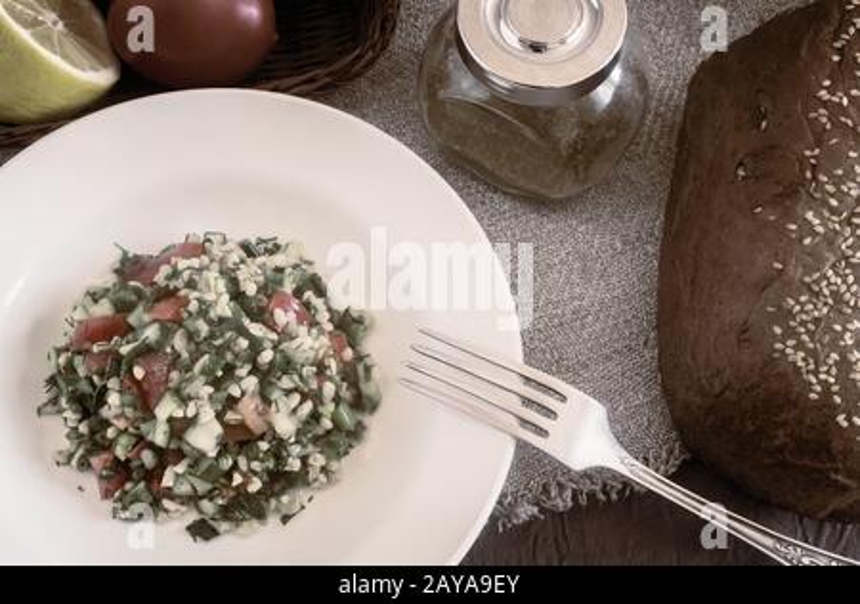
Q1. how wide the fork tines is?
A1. About 0.022 m.

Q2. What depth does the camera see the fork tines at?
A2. The fork tines sits about 0.597 m away.

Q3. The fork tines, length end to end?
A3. Around 0.053 m, longest side.

